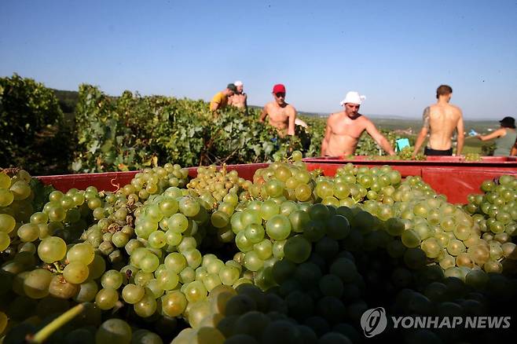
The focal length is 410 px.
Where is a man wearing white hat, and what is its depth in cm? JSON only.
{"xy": [350, 129], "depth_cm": 457.2}
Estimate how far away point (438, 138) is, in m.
5.211
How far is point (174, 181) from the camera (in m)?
2.322
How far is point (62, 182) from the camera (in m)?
2.398
